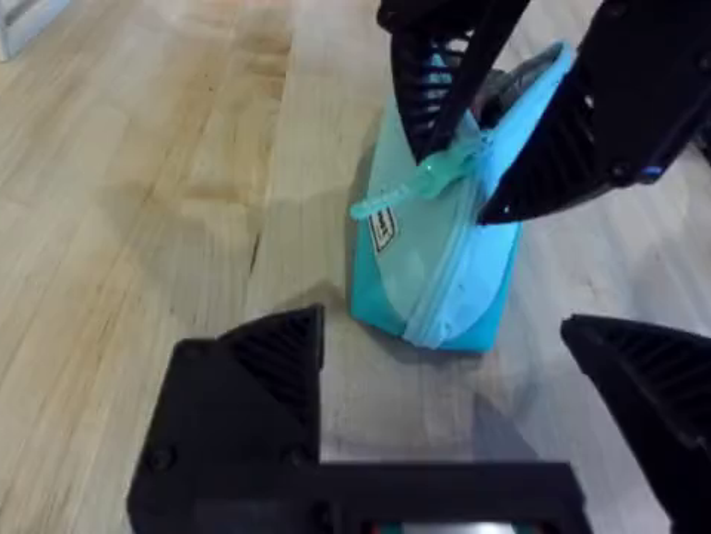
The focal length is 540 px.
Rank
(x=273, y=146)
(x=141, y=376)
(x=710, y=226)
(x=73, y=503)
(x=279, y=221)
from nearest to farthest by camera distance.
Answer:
(x=73, y=503) < (x=141, y=376) < (x=279, y=221) < (x=273, y=146) < (x=710, y=226)

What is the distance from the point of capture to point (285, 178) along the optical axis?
0.340m

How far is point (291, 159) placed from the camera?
35.3cm

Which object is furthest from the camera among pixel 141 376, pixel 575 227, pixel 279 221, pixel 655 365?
pixel 575 227

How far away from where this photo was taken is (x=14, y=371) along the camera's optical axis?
219mm

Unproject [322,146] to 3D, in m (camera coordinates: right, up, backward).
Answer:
(-0.023, 0.083, -0.371)

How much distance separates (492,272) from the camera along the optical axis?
25.9 cm

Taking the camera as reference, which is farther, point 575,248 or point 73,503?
point 575,248

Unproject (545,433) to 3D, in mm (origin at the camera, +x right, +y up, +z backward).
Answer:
(92, -81, -267)

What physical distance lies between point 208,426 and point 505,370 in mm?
210

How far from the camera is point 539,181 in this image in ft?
0.651

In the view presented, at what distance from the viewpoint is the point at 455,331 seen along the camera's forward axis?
10.12 inches

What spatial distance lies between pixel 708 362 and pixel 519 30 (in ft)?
1.788

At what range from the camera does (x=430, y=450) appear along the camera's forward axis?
0.804 feet

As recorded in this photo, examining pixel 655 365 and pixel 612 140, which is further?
pixel 612 140

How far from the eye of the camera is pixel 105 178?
0.301 meters

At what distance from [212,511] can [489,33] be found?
0.182 metres

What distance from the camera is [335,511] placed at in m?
0.082

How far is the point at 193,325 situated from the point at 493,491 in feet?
0.651

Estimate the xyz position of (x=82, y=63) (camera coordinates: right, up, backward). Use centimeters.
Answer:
(-18.9, 14.1, -36.5)

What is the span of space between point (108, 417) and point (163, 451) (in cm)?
13.5

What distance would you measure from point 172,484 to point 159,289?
18.1 centimetres

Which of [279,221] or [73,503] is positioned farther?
[279,221]
